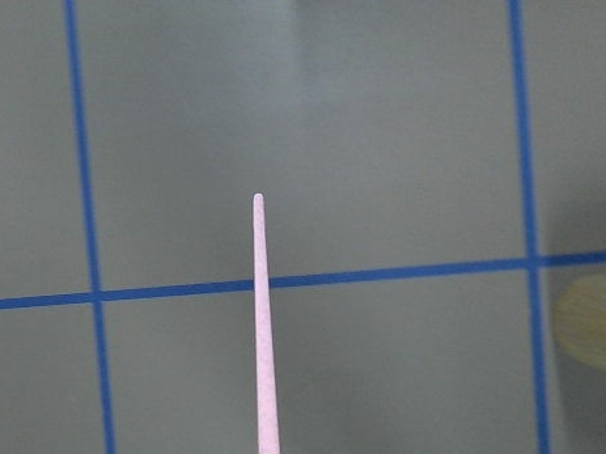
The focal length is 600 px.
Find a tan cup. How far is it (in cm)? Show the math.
Pixel: (598, 326)
Edge pixels: (599, 275), (599, 366)
Span in pixels = 366 - 275 = 91 px
True span: about 7.8 cm
Distance from the camera = focal length * true span / span in pixels = 600 * 7.8 / 91 = 51.4 cm
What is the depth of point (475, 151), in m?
0.530
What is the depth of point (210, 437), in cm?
58.2
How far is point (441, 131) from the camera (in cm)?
53.3
